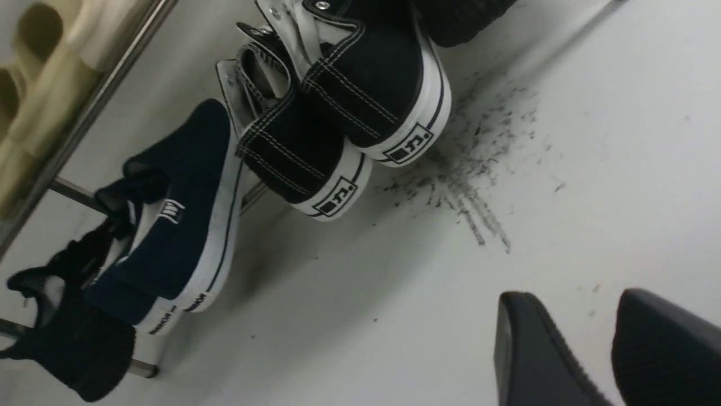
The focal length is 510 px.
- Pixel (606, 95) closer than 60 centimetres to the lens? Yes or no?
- Yes.
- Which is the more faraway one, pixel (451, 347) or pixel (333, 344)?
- Pixel (333, 344).
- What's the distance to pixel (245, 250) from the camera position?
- Roughly 63.5 centimetres.
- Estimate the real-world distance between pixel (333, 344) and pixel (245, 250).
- Roughly 26.5 centimetres.
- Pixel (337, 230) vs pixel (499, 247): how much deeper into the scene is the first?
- Roughly 17.2 centimetres.
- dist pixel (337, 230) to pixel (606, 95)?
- Roughly 26.4 centimetres.
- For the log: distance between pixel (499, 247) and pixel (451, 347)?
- Roughly 6.7 centimetres.
